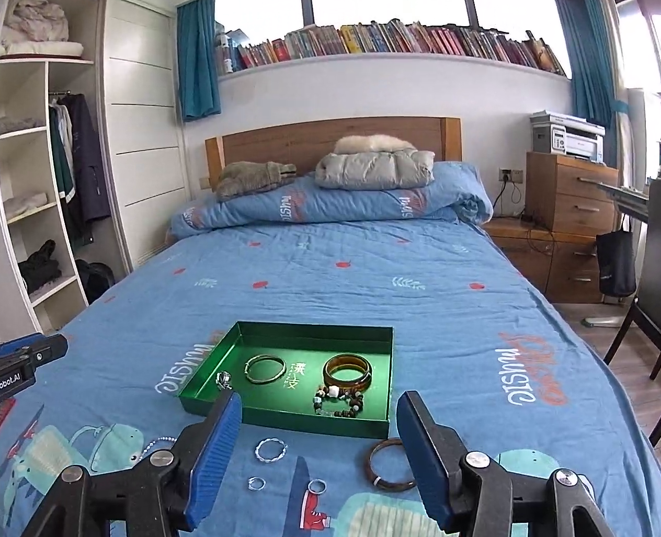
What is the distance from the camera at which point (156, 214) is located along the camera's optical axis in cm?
173.8

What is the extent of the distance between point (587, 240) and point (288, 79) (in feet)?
6.50

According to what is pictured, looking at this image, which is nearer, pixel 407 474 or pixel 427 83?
pixel 407 474

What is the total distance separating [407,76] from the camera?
1643mm

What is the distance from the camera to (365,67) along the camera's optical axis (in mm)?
1661

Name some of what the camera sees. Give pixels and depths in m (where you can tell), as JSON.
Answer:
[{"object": "book shelf", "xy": [390, 41], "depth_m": 1.583}, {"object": "twisted ring", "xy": [270, 449]}, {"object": "bead bracelet", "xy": [338, 404]}, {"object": "green tray", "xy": [367, 428], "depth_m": 0.355}, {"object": "closet", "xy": [45, 174]}, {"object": "dark bangle", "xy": [388, 472]}]

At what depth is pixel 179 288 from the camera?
0.87 metres

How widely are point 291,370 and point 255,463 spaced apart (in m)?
0.18

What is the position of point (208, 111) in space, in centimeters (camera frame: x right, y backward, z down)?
(-75.4, -178.7, -102.7)

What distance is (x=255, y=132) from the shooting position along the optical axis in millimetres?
1851

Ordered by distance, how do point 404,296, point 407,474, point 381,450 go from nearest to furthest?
point 407,474 → point 381,450 → point 404,296

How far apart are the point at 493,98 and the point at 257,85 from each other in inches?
57.21

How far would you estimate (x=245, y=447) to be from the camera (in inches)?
13.84

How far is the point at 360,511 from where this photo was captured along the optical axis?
0.27m

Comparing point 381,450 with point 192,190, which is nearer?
point 381,450

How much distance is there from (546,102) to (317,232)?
5.687 ft

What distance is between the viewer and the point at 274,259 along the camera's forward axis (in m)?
1.05

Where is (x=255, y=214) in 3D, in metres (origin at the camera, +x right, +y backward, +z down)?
(-0.354, -1.500, -0.262)
